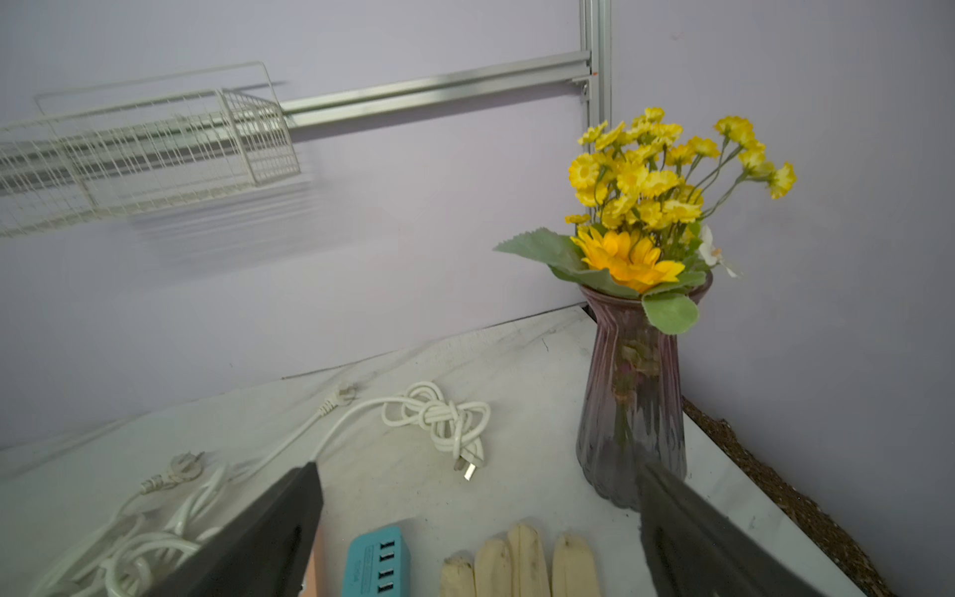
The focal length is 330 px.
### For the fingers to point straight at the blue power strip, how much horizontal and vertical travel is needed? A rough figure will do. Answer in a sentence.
Translate 3 inches left and 9 inches down.

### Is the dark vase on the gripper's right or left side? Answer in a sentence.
Pretty sure it's right.

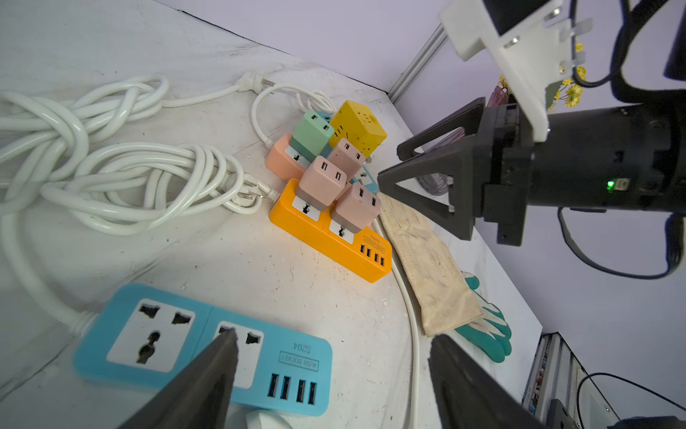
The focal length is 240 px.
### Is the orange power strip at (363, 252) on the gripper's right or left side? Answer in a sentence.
Pretty sure it's right.

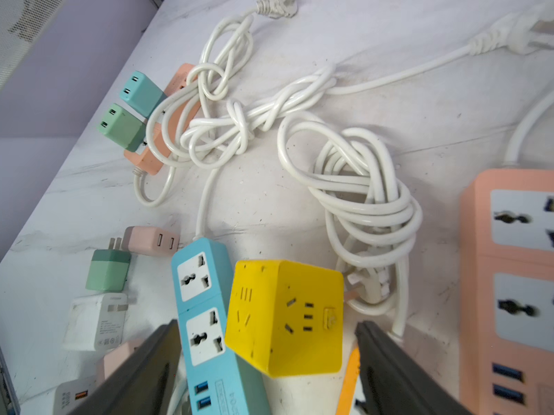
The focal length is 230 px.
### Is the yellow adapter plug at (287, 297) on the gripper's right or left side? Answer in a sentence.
Pretty sure it's right.

